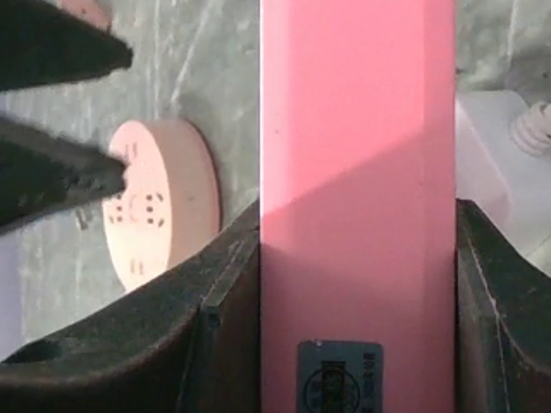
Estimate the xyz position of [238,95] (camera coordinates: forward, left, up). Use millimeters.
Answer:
(394, 18, 58)

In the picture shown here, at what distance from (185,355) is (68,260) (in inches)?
23.34

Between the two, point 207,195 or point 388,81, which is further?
point 207,195

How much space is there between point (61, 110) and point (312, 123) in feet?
1.863

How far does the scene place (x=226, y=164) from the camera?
1.349 feet

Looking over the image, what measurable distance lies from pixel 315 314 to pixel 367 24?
0.045 meters

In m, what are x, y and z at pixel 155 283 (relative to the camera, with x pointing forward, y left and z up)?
(0.105, 0.015, -0.010)

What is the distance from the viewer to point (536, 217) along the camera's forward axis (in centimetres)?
21.0

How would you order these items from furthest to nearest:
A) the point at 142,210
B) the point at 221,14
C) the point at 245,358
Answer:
1. the point at 142,210
2. the point at 221,14
3. the point at 245,358

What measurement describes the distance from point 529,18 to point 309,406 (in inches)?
6.41

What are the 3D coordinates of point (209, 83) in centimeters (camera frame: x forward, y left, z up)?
(42.1, 3.5, 6.9)

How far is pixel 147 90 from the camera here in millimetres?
494

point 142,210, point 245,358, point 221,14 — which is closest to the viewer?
point 245,358

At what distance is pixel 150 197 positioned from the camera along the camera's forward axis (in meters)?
0.423

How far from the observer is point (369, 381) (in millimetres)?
114

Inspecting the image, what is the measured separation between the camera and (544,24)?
22.3 cm

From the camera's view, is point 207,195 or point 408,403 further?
point 207,195

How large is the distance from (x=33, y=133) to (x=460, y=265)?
170 mm

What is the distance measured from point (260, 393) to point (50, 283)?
61.2 centimetres

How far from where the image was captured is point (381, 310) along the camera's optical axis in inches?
4.47

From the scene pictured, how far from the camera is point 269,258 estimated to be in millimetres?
118

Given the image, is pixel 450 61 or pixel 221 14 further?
pixel 221 14

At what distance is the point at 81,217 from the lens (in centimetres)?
61.7
